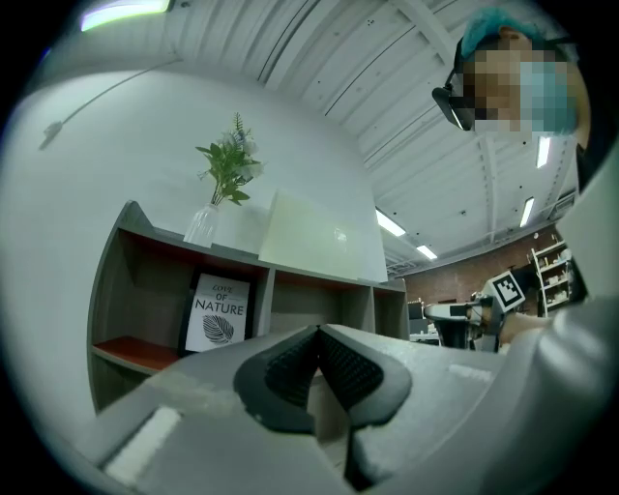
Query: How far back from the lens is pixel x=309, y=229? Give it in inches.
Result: 20.9 inches
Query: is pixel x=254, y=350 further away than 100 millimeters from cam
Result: No
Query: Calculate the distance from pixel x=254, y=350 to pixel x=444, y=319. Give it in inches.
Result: 11.4 inches
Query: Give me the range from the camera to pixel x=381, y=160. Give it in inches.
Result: 62.1 inches
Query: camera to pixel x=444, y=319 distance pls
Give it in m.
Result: 0.188 meters
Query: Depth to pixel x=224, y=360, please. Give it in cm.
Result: 5.3 centimeters
